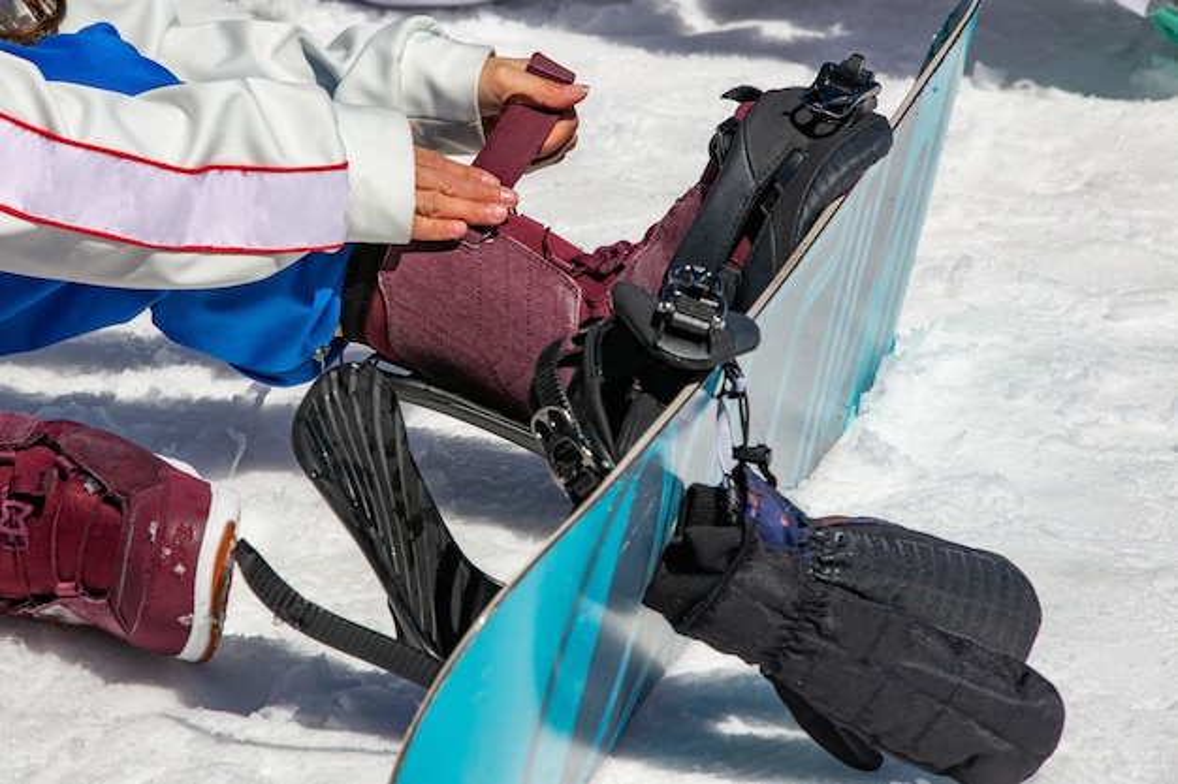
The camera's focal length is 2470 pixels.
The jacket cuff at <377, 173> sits 1.99 m from the camera.
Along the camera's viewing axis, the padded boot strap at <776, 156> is 2.09 m out.
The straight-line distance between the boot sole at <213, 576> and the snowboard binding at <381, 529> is 0.14 m.
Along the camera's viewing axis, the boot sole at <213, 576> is 1.95 m out.
